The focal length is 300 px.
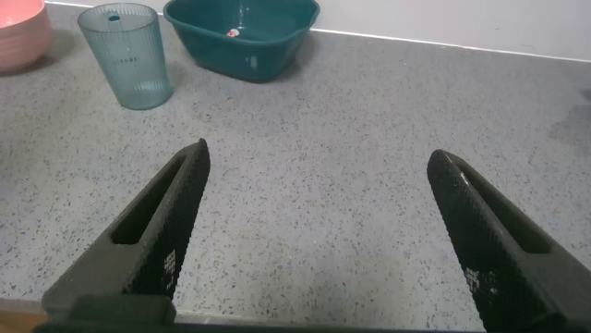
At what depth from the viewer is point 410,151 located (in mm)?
391

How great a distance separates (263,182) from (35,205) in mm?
227

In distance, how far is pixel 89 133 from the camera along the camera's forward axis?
0.365 metres

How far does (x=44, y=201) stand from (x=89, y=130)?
107 mm

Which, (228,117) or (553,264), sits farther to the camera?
(228,117)

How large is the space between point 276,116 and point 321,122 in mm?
63

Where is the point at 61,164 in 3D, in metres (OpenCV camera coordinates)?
(-0.259, -0.006, 0.331)

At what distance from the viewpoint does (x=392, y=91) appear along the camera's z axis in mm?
485

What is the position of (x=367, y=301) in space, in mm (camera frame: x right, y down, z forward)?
(64, 113, 258)

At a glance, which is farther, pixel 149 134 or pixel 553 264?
pixel 149 134

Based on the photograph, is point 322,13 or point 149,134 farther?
point 322,13

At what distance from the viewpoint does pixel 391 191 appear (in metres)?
0.343

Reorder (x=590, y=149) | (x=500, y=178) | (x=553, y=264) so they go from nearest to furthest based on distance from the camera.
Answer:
(x=553, y=264) < (x=500, y=178) < (x=590, y=149)

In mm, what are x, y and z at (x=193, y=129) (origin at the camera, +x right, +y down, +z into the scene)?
(-129, -53, 387)

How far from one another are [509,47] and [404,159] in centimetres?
45.6

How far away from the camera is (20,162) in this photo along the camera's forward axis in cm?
32.8

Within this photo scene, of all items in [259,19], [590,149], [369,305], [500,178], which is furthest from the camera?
[259,19]

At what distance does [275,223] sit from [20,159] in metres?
0.295

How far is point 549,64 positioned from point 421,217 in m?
0.543

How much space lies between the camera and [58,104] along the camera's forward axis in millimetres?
398

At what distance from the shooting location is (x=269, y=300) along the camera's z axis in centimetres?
25.2

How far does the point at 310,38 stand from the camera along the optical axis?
59.0cm

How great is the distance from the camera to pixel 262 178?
0.340 meters
